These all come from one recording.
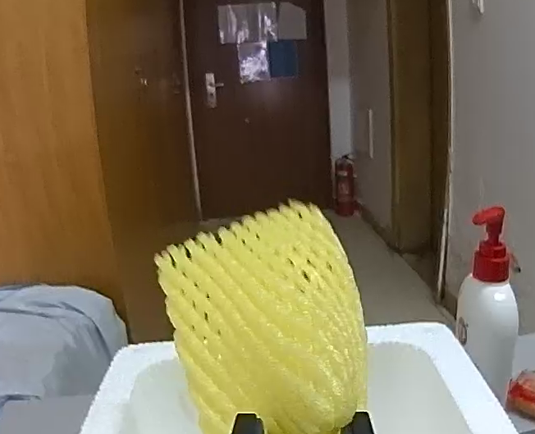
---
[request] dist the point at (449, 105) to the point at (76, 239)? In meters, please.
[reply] Around 1.6 metres, point to point.
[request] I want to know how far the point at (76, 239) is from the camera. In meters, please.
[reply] 1.3 metres or so.
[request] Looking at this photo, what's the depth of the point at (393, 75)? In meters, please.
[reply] Roughly 2.7 metres from the viewpoint.
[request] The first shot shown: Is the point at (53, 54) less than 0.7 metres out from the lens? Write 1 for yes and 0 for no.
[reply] 0
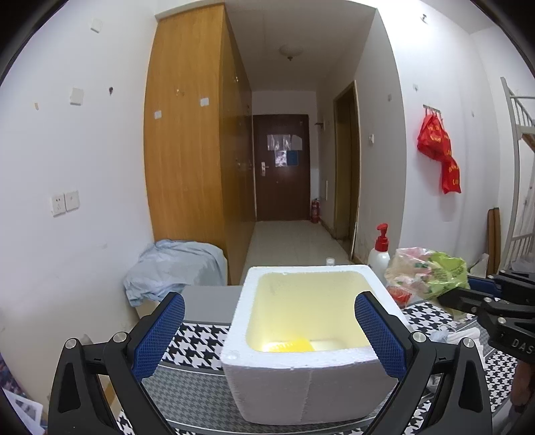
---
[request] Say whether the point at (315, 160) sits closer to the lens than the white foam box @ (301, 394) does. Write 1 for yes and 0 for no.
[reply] 0
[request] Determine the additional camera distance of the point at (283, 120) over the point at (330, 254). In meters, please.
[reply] Roughly 0.9 metres farther from the camera.
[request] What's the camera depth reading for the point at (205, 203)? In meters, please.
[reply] 1.3 metres from the camera.
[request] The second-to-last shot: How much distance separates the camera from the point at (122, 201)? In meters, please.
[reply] Maybe 1.5 metres.
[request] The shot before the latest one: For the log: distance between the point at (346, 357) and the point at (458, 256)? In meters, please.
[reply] Somewhere around 2.1 metres.
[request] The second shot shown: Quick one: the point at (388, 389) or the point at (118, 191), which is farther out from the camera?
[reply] Farther: the point at (118, 191)
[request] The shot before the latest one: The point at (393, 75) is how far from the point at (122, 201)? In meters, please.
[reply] Roughly 1.8 metres in a straight line.
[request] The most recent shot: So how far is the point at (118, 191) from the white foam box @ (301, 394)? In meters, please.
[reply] Straight line: 1.3 metres.
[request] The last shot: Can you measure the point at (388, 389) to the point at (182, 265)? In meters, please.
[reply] About 1.2 metres.
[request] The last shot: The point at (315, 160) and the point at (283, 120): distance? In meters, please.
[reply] It comes to 1.0 metres.
